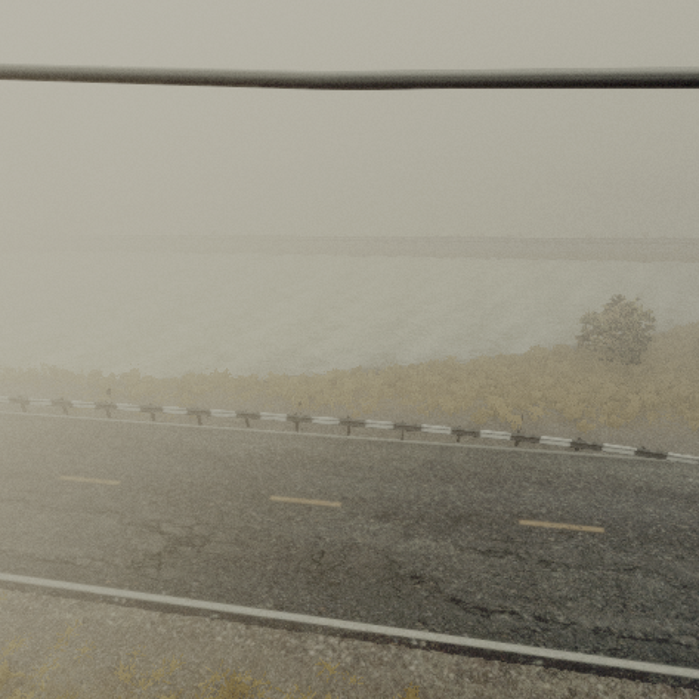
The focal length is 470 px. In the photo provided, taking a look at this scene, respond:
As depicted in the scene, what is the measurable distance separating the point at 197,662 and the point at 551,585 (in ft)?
27.9

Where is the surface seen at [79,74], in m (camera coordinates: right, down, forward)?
(-1.42, -1.45, 2.47)

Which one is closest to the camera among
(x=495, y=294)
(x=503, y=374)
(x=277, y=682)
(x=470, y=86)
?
(x=470, y=86)

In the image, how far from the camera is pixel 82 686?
33.4 feet

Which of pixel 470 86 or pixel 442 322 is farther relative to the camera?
pixel 442 322

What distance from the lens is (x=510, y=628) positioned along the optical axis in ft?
35.5

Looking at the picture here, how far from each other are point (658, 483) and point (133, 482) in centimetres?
1674

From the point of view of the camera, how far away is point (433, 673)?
10.2m

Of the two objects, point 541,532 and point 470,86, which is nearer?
point 470,86

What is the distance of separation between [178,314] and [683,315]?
32.3 meters

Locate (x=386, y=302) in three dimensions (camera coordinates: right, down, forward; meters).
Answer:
(2.62, -3.36, 33.22)

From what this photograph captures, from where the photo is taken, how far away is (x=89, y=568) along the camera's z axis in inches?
500

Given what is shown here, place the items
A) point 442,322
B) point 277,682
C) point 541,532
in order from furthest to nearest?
point 442,322 > point 541,532 > point 277,682

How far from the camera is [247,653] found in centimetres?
1068

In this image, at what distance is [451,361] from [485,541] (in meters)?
11.2

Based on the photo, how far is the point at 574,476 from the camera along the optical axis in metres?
15.2

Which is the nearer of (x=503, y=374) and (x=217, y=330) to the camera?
(x=503, y=374)

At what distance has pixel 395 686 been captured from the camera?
9.97 meters

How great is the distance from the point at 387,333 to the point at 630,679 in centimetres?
2016
